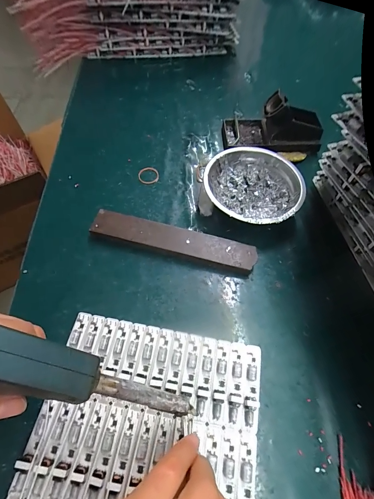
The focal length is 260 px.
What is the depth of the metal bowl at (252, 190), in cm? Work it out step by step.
Edges: (200, 187), (306, 187)
Physical span ≈ 13.9 cm
Span in pixels = 306 - 200 = 106 px
Distance = focal length · physical span / span in pixels = 260 · 13.9 / 106 = 34.1 cm
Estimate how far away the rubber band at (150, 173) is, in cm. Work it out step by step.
Edges: (137, 175), (159, 175)
Physical span ≈ 3.2 cm
Span in pixels = 159 - 137 = 22 px
Distance = focal length · physical span / span in pixels = 260 · 3.2 / 22 = 37.8 cm
